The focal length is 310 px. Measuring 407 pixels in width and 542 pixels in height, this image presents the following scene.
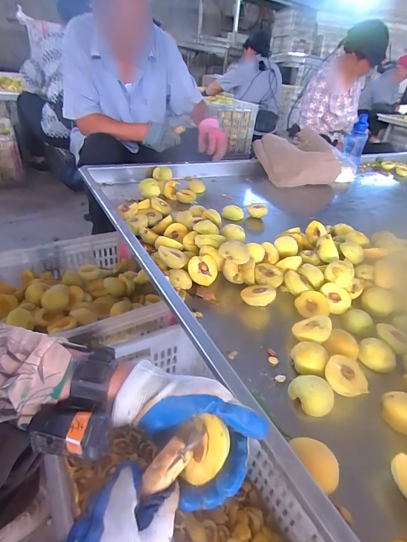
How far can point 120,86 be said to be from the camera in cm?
108.2

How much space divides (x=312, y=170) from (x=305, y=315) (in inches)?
28.42

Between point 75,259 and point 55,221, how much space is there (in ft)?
2.481

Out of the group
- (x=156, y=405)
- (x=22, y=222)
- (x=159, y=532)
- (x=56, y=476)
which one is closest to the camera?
(x=159, y=532)

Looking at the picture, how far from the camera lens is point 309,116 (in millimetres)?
1606

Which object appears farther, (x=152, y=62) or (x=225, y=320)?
(x=152, y=62)

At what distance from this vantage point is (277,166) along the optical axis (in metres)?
1.110

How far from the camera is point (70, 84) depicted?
41.08 inches

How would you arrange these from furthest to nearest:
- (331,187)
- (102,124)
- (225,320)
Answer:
(331,187)
(102,124)
(225,320)

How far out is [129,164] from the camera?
3.175 feet

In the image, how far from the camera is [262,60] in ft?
6.798

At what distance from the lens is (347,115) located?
183.3 cm

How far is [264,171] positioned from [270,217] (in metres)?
0.212

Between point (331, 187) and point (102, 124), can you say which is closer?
point (102, 124)

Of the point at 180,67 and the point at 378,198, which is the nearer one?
the point at 180,67

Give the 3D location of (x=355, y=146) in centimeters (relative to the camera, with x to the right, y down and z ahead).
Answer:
(73.2, -60.0, 151.1)

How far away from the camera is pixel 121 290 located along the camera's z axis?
0.825 m

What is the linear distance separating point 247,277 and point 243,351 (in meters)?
0.172

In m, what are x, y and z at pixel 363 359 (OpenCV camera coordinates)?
(0.264, 0.146, 0.516)

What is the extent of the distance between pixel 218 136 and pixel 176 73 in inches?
13.46

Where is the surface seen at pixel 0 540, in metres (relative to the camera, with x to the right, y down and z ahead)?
(-0.347, 0.460, 0.535)

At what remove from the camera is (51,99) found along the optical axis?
1.552 metres

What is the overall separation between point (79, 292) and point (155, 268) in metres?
0.308
